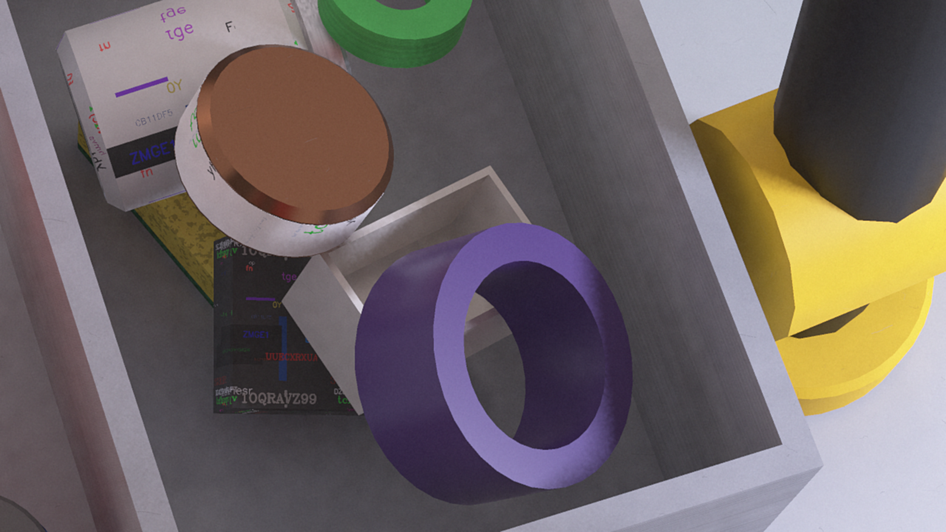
Quick one: depth of the can located at (283, 151)? A rough figure will do. Answer: Around 113 centimeters
Estimate how far from the lens point (108, 490) is. A rough figure will do. Answer: Around 114 centimeters
Give the depth of point (463, 10) relative to the camera. A rough figure will do. Answer: Around 118 centimeters
what is distance of point (587, 396) to the camera
A rough figure will do. Answer: Around 115 centimeters
what is distance of point (76, 53) to the camera
A rough figure will do. Answer: Around 119 centimeters
Find the real distance, not the image one, between point (76, 53) and the can located at (283, 151). A rough figure will do. Answer: Around 11 centimeters
Along the viewing direction, how far away is point (485, 386)? A rough figure will do. Answer: Around 128 centimeters
